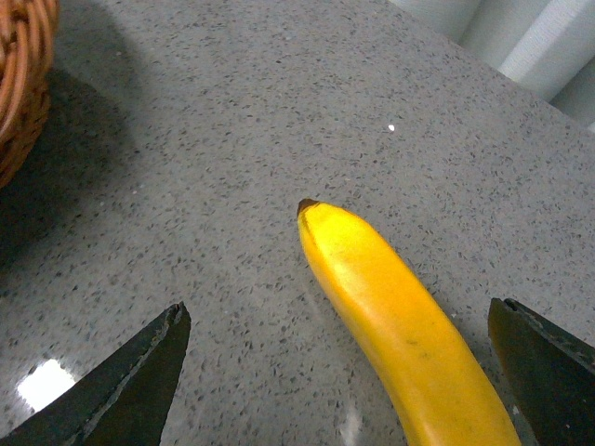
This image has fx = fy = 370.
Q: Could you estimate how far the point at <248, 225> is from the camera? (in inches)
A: 7.5 inches.
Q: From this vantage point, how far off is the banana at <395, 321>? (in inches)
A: 5.5 inches.
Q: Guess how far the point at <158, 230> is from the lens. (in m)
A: 0.185 metres.
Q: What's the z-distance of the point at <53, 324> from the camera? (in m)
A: 0.160 metres.
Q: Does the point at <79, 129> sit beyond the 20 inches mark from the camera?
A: No.
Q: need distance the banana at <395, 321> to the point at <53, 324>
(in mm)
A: 146 millimetres.
